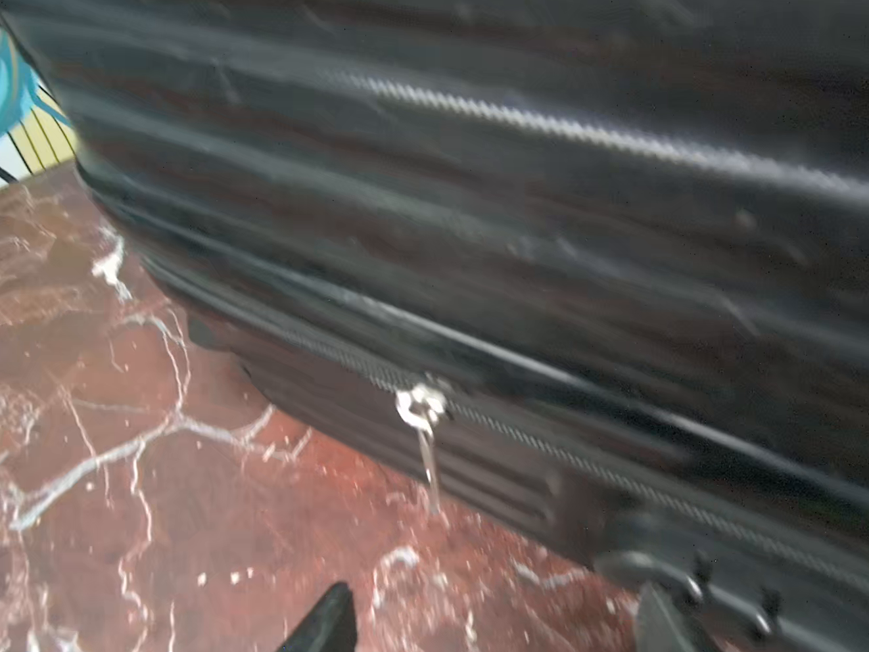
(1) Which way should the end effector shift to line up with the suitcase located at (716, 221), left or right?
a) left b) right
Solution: b) right
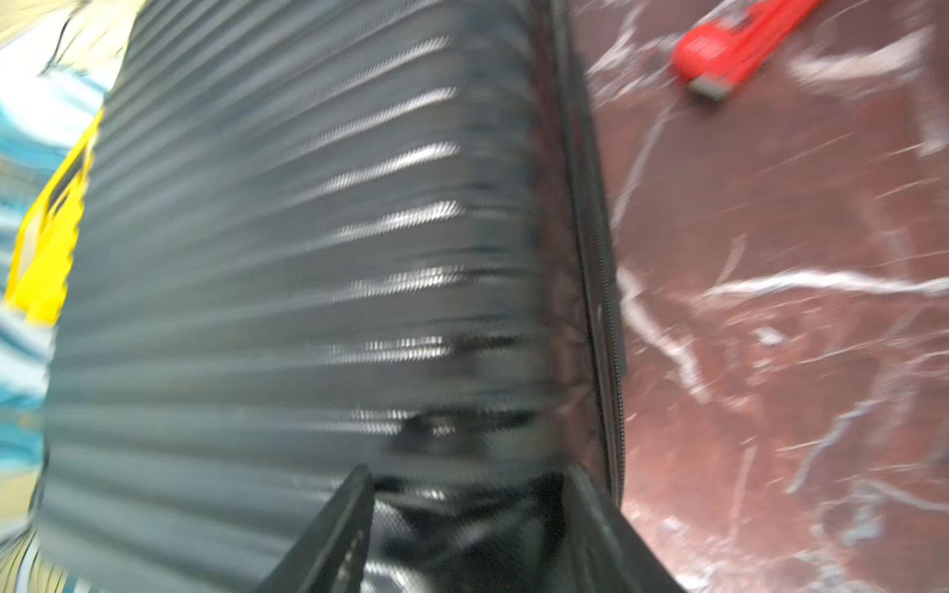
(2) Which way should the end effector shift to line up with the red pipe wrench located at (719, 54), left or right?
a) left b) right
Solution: b) right
